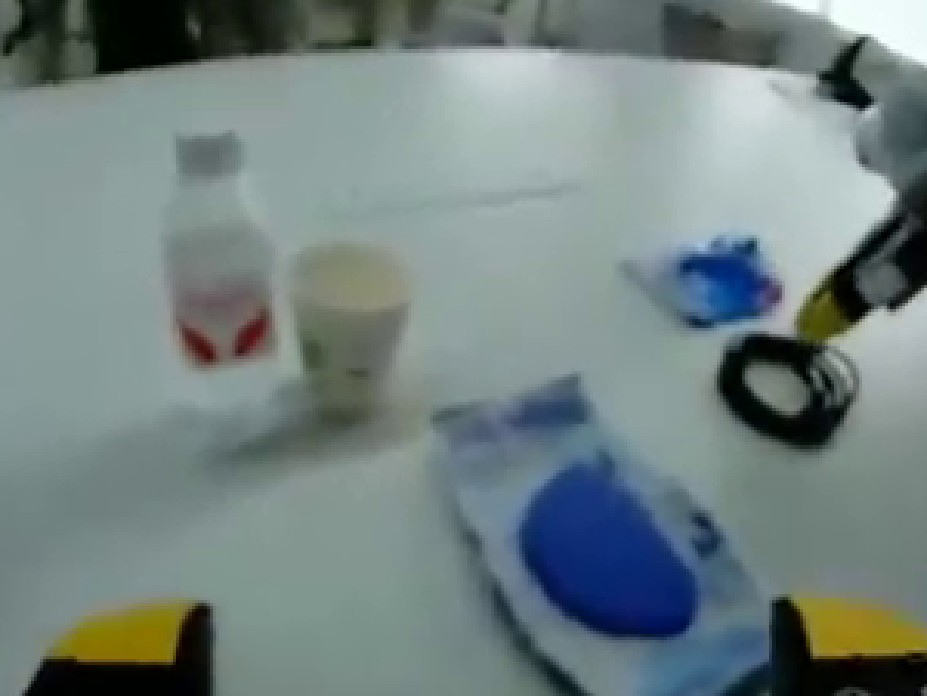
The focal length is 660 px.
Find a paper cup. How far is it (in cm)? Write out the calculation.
Location: (344, 286)
Opposite edges: (350, 245), (350, 416)
Size in pixels = 416 - 245 = 171 px
Actual size ≈ 9.8 cm
Depth = focal length * actual size / size in pixels = 660 * 9.8 / 171 = 37.8 cm
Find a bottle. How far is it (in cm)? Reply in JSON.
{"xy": [220, 261], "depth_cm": 27.9}
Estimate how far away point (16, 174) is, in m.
0.566
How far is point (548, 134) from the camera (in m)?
0.834
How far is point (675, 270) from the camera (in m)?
0.554
